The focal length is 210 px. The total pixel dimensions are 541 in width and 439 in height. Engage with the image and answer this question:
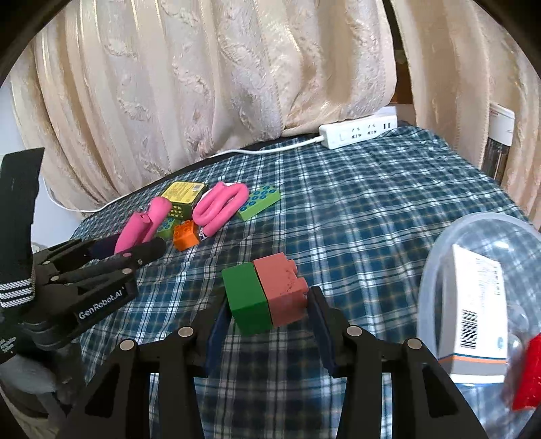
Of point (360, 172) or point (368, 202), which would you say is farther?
point (360, 172)

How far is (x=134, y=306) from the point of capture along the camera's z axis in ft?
0.68

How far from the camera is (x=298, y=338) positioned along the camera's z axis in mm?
143

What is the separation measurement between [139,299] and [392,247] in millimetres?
289

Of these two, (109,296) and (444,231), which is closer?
(109,296)

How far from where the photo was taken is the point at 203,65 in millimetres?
314

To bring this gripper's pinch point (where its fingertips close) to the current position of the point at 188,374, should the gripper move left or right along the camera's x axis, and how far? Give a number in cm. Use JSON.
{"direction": "left", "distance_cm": 2.9}

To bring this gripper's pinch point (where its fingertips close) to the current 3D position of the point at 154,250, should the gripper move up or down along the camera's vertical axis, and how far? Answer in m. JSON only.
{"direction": "up", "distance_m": 0.026}

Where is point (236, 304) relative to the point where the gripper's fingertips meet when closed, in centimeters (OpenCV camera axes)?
(-1.9, -0.3, -2.9)

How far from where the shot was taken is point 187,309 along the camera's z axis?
0.19 meters

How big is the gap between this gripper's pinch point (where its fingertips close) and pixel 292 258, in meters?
0.07

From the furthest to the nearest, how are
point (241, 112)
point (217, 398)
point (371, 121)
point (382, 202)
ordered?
point (241, 112) > point (371, 121) > point (382, 202) > point (217, 398)

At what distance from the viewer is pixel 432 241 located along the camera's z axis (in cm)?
16.1

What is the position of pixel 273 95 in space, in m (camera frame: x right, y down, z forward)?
(0.002, -0.273, 0.331)

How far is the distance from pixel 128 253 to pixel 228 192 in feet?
0.50

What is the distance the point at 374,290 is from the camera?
5.96 inches

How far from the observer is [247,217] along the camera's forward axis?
263 mm

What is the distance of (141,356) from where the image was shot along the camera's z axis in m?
0.06

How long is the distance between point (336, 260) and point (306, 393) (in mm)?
116

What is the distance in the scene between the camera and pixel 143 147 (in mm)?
447

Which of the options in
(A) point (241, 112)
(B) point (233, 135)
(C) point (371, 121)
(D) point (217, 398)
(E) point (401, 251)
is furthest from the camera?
(B) point (233, 135)

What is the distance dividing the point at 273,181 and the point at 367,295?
0.23 m

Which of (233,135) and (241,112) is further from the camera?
(233,135)

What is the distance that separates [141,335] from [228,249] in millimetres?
143

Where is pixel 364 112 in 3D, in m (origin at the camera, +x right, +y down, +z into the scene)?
(0.177, -0.240, 0.319)

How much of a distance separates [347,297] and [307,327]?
40mm

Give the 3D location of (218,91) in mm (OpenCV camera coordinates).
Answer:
(-107, -295, 334)
